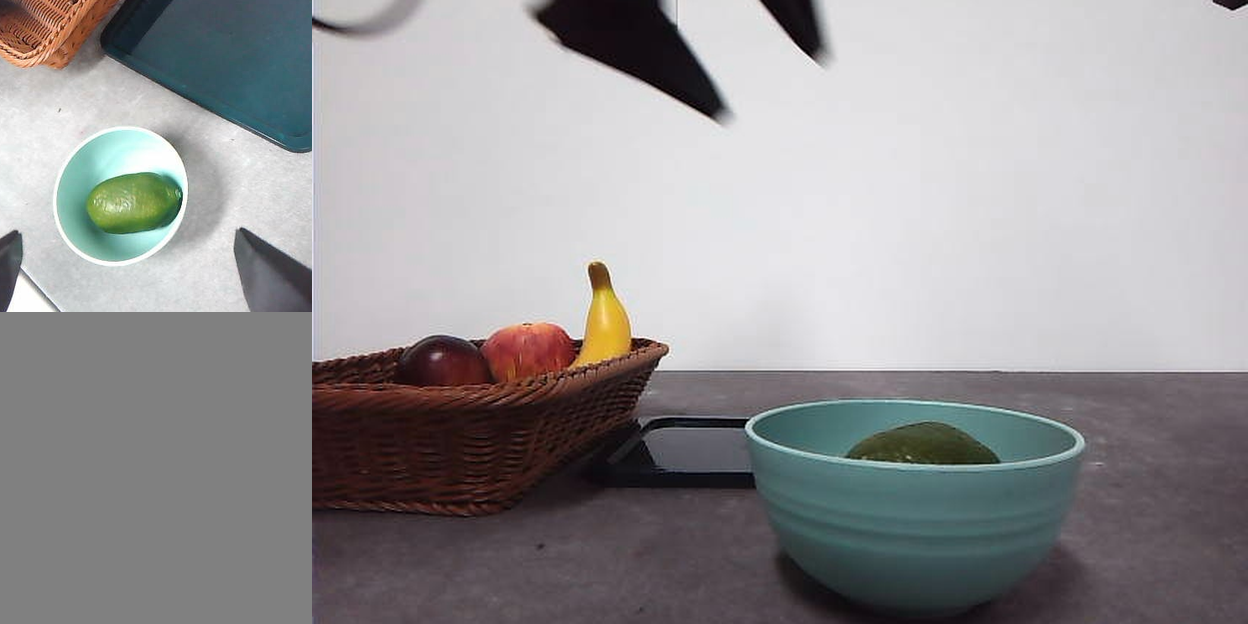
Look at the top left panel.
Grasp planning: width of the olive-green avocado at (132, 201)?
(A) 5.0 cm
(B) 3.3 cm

(A) 5.0 cm

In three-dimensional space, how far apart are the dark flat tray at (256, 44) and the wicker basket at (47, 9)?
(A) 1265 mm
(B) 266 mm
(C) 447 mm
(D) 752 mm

(B) 266 mm

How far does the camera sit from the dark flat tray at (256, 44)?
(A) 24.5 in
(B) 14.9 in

(B) 14.9 in

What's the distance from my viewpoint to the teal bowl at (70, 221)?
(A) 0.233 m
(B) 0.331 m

(B) 0.331 m

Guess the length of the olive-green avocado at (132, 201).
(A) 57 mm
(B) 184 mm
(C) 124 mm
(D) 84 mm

(D) 84 mm

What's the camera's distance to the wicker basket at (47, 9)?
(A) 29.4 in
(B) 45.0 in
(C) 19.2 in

(C) 19.2 in

